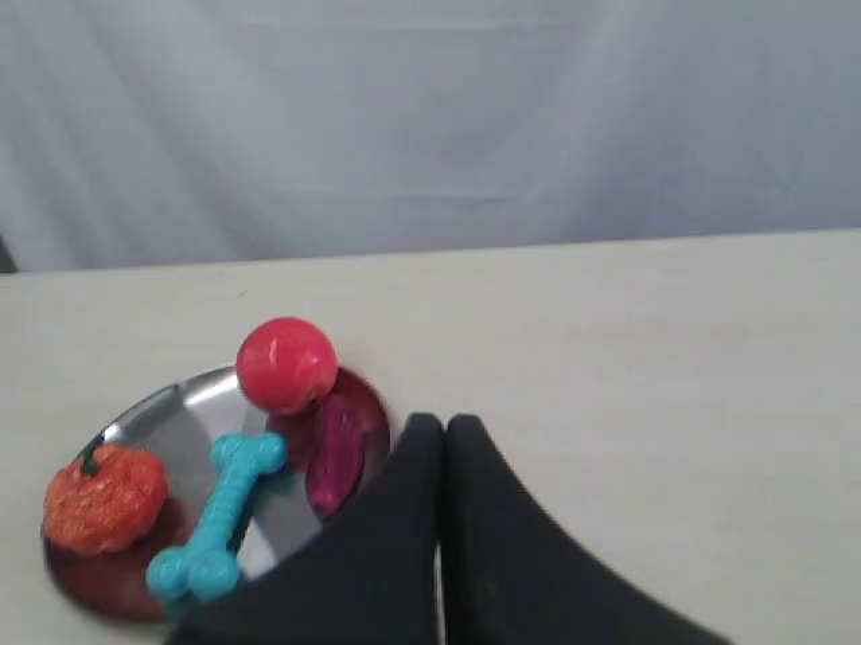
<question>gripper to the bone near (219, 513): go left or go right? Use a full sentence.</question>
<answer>The lateral correction needed for the bone near (219, 513) is to the left.</answer>
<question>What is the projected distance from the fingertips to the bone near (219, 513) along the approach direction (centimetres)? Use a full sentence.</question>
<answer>The fingertips would come level with the bone near (219, 513) after a forward move of 27.6 centimeters.</answer>
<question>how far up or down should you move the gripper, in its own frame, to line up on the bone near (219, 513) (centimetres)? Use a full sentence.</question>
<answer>The gripper's vertical error to the bone near (219, 513), expressed in its own frame, is 22.5 centimeters down.</answer>
